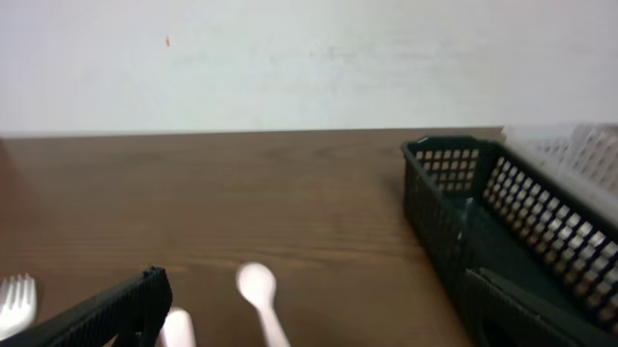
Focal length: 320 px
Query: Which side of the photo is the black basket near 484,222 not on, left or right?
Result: left
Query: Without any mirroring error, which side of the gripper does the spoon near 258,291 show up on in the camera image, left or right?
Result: left
